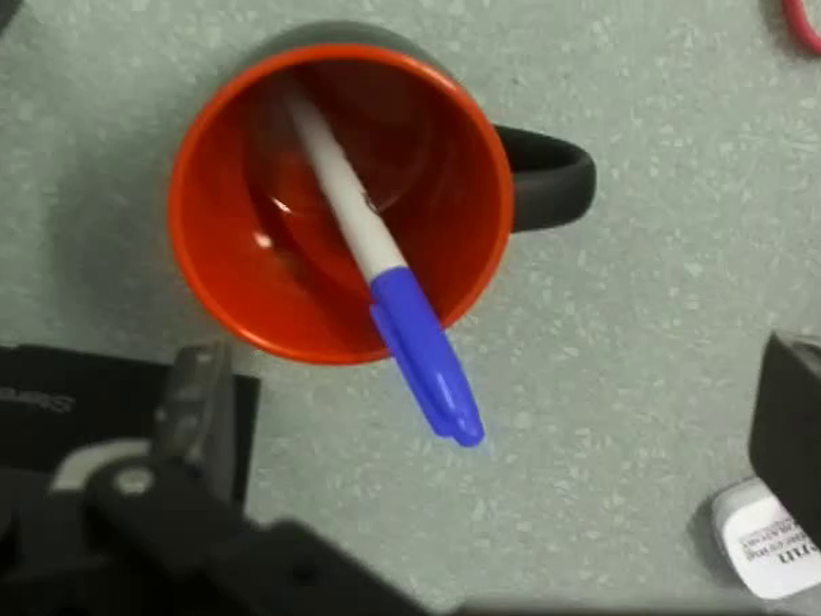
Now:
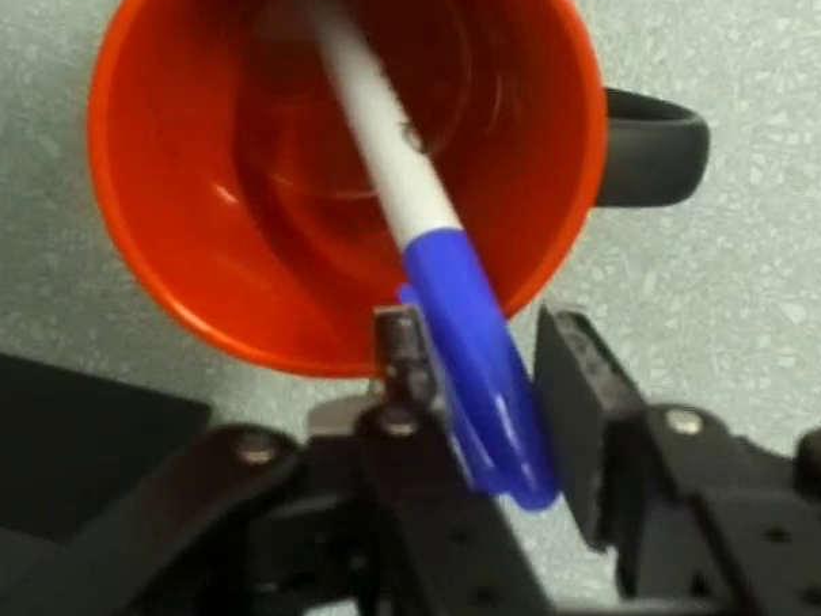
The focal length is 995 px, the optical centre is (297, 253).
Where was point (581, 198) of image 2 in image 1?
[500, 233]
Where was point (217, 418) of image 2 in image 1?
[266, 387]
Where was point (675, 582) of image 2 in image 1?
on the gripper
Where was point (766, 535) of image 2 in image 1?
on the gripper
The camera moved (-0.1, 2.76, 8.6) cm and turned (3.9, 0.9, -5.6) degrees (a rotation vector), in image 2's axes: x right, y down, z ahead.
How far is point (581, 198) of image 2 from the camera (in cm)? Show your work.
In image 1: (500, 233)
Lens distortion: small
Without the rotation = (500, 233) rotated by (-3.9, -0.9, 5.6) degrees = (482, 320)
Shift in y = 320 - 198 = 122 px
Pixels from centre = 320 - 253 = 67 px
Depth = (focal length · move down - pixels from centre · move ahead) / shift = (995 · 2.76 - 67 · 8.6) / 122 = (2746.2 - 576.2) / 122 = 2170 / 122 = 17.8 cm
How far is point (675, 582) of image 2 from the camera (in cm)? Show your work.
In image 1: it moves with the camera, so can't triangulate
Depth ≈ 10.7 cm
